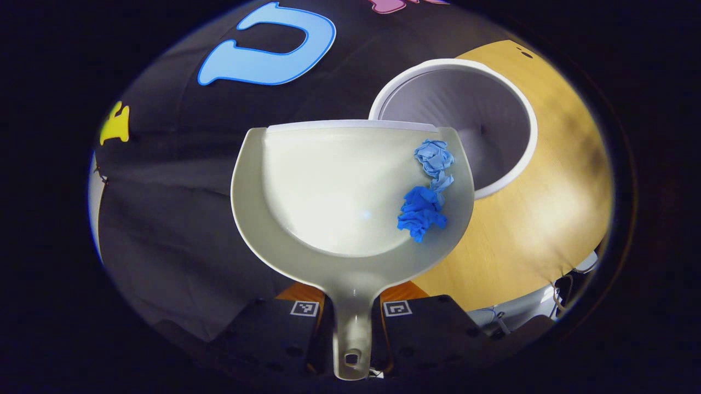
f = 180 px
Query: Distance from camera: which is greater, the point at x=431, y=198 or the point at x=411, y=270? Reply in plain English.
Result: Of the point at x=431, y=198 and the point at x=411, y=270, the more distant from the viewpoint is the point at x=431, y=198.
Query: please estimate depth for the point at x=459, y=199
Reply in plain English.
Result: The point at x=459, y=199 sits 13.5 cm from the camera.
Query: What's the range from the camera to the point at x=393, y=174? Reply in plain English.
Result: The point at x=393, y=174 sits 15.9 cm from the camera.
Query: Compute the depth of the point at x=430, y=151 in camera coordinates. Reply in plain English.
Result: In this image, the depth of the point at x=430, y=151 is roughly 14.5 cm.
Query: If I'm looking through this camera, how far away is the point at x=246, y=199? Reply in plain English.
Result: The distance from the camera to the point at x=246, y=199 comes out to 14.1 cm.
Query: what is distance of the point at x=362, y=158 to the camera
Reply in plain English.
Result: The distance from the camera to the point at x=362, y=158 is 15.9 cm.
